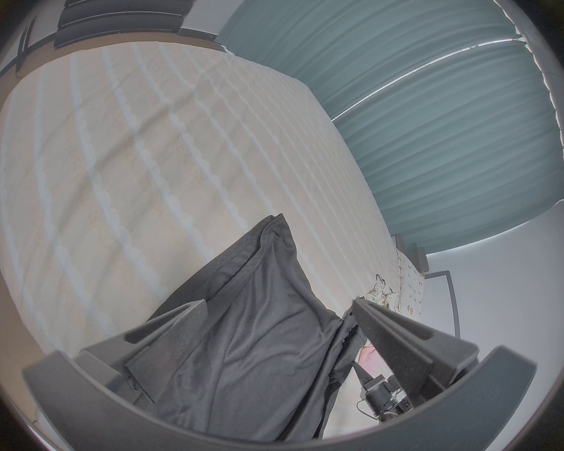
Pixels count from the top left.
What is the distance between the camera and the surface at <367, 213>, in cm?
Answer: 81.9cm.
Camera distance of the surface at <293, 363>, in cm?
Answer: Depth: 23.4cm.
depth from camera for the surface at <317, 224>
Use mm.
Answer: Its depth is about 418mm.
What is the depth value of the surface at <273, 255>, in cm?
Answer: That's 27.3cm.
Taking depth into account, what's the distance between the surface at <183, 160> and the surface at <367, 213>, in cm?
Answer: Straight line: 87.1cm.
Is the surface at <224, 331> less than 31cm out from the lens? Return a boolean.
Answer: true
